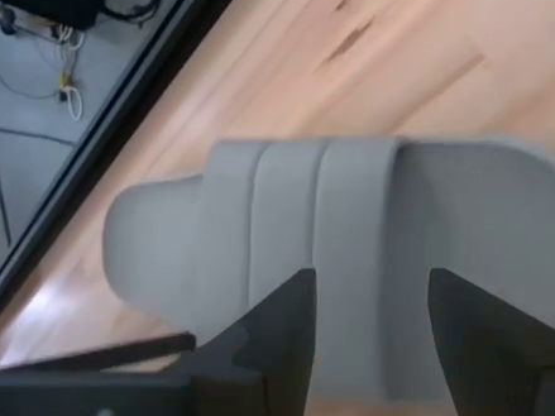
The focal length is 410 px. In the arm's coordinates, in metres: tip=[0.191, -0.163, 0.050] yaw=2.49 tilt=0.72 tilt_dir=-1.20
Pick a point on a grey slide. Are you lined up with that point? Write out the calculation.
Grey slide: at (355, 266)
Spot straight below the gripper: (456, 259)
Gap right in the picture ≈ -0.021 m
Gap up in the picture ≈ -0.001 m
Picture right, in the arm's axes = (cos(yaw), sin(yaw)) = (cos(2.49), sin(2.49)) = (-0.795, 0.606)
Picture up, in the arm's axes = (-sin(yaw), cos(yaw)) = (-0.606, -0.795)
Move = gap right * picture right + gap up * picture up = -0.021 * (-0.795, 0.606) + (-0.001) * (-0.606, -0.795) = (0.017, -0.012) m
Target = tip + move = (0.191, -0.163) + (0.017, -0.012) = (0.208, -0.175) m
Length of the move = sqrt(0.017^2 + (-0.012)^2) = 0.021 m
Lined up (within 0.02 m)? 0.021 >= 0.02, so no
